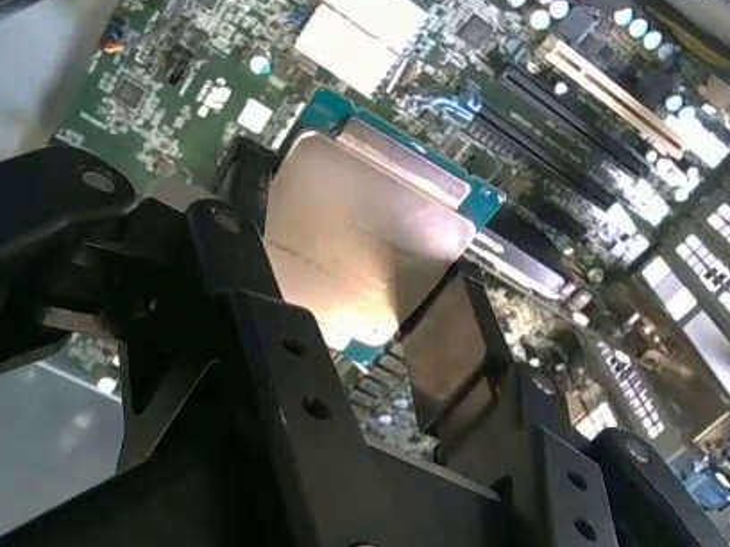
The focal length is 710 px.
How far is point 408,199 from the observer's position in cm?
13.9

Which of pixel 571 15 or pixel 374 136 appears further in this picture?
pixel 571 15

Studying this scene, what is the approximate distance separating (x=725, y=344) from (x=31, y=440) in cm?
33.5

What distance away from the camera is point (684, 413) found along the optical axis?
1.034 feet

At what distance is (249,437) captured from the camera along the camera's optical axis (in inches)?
2.97

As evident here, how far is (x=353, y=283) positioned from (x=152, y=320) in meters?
0.055

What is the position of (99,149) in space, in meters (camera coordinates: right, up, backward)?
(-0.128, 0.060, -0.332)

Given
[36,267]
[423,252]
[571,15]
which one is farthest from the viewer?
[571,15]

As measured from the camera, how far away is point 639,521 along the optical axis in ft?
0.343

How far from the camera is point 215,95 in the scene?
1.054 feet

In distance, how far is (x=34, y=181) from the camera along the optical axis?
9.5 centimetres

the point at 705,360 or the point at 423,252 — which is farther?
the point at 705,360

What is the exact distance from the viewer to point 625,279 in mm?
385

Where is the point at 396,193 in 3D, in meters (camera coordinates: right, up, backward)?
(0.006, 0.016, -0.138)

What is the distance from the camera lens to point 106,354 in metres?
0.397

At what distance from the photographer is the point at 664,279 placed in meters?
0.365

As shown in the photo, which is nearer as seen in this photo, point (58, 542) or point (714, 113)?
point (58, 542)

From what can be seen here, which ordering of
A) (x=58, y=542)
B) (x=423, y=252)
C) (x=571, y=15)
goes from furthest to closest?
(x=571, y=15) → (x=423, y=252) → (x=58, y=542)

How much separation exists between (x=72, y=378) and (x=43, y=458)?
0.187ft

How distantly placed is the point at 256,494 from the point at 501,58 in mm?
286

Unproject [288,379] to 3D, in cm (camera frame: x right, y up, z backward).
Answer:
(-0.9, -1.2, -8.1)

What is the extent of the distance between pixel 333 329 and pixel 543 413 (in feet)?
0.183
